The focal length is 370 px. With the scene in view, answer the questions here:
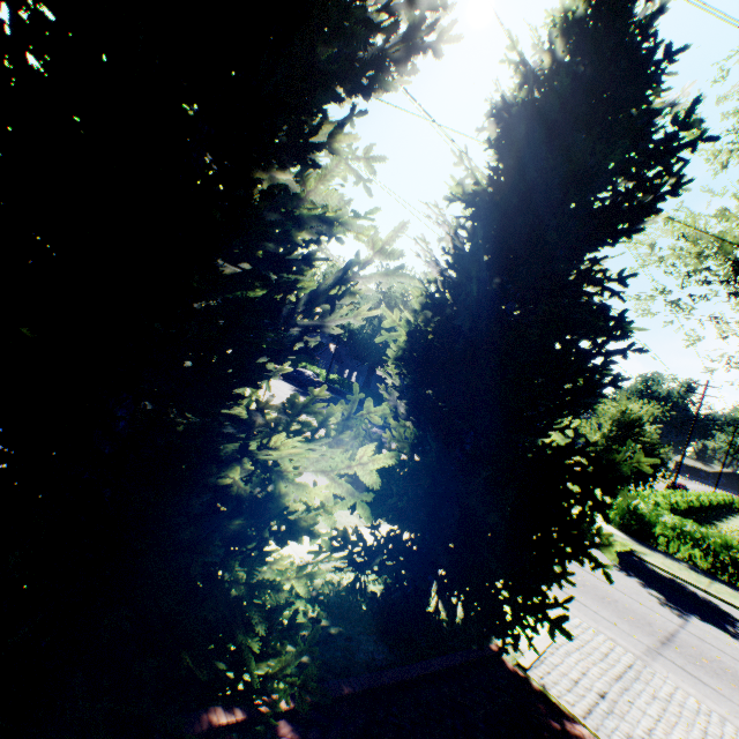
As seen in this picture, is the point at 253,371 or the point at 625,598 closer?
the point at 253,371

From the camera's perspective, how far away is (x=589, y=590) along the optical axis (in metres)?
10.6

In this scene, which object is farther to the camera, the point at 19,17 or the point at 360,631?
the point at 360,631

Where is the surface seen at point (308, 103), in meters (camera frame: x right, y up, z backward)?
(-0.43, 1.88, -2.61)

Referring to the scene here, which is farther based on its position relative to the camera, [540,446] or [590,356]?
[540,446]

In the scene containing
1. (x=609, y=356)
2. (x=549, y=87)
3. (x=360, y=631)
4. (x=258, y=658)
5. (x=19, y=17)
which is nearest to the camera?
(x=19, y=17)

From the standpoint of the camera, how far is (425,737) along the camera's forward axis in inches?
162

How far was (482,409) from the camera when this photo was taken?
6137 millimetres

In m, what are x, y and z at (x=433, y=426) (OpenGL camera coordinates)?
(1.18, -1.05, -6.82)

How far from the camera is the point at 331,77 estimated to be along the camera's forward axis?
2.45 meters

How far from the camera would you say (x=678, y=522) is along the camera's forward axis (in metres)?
17.0

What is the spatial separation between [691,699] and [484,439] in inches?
254

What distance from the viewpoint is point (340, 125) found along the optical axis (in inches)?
109

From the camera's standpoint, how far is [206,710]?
126 inches

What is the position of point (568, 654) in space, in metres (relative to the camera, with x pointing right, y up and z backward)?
(3.90, -5.57, -7.23)

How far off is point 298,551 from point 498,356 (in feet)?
18.5

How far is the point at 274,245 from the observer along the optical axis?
9.45 ft

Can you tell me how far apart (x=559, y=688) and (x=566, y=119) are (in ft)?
31.1

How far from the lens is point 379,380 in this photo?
48.3m

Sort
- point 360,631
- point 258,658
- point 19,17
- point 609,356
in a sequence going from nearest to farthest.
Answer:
1. point 19,17
2. point 258,658
3. point 609,356
4. point 360,631

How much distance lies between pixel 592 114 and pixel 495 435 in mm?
5749

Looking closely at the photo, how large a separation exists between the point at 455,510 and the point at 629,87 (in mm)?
7084

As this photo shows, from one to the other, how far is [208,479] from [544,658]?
738 centimetres
